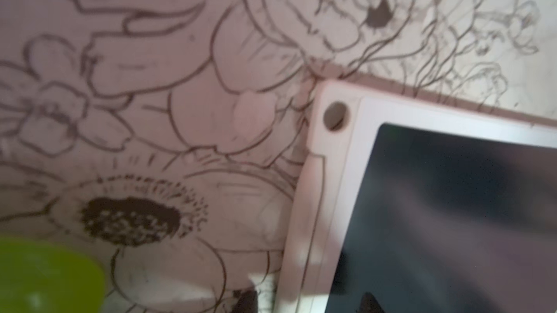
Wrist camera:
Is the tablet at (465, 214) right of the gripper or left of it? right
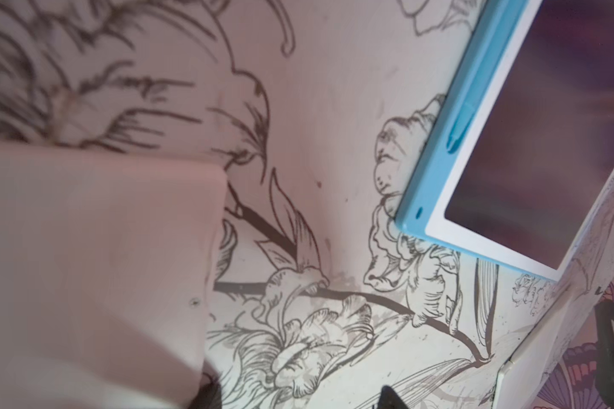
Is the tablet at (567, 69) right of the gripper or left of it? right
